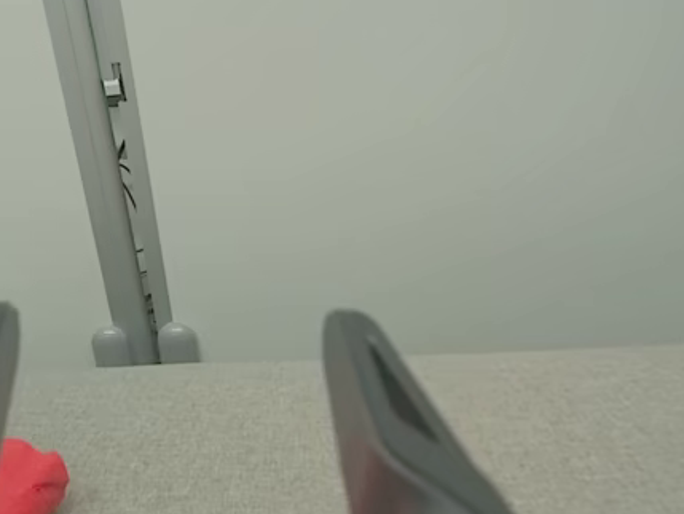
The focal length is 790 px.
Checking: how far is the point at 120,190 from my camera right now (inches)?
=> 29 in.
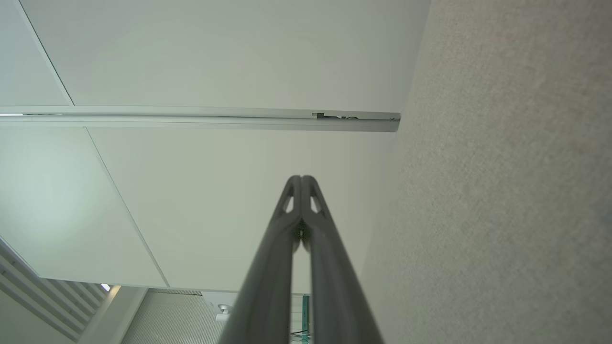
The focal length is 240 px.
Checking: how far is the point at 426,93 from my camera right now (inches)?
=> 12 in.
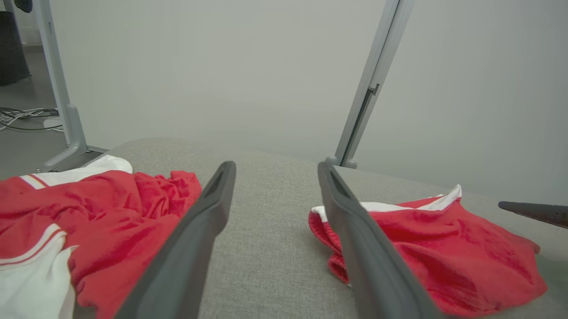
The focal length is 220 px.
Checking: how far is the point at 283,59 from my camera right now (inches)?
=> 25 in.
